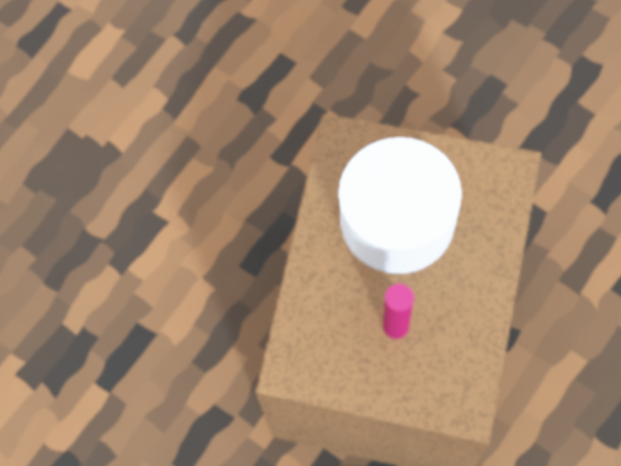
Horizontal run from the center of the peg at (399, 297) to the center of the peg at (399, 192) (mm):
34
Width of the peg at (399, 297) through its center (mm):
8
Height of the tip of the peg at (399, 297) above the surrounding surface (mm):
31
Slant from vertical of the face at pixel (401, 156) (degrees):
90
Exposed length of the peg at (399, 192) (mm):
23
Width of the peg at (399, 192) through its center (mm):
35
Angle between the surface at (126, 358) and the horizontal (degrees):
0
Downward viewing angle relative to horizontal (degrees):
70
